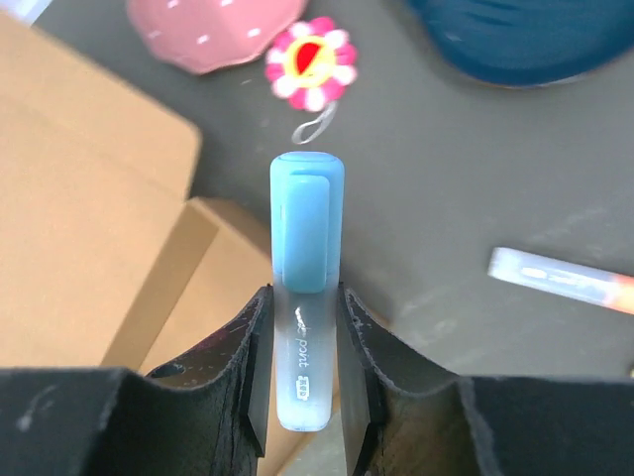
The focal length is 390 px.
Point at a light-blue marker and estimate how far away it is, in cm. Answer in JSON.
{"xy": [307, 178], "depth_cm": 11.8}
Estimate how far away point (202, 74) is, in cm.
36.4
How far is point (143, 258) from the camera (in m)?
0.31
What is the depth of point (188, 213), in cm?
31.2
